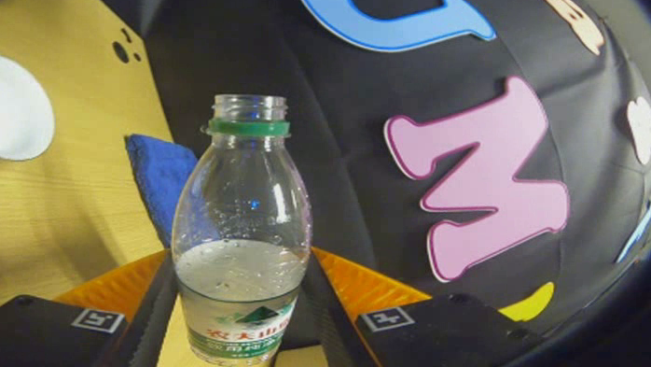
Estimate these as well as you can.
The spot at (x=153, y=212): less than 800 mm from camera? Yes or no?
yes
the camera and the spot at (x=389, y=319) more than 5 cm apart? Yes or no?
yes
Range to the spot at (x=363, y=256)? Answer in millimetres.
580 mm
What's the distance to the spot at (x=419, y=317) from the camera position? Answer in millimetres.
88 mm
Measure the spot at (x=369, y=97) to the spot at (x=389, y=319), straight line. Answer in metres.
0.549 m
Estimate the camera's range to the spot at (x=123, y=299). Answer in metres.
0.085 m
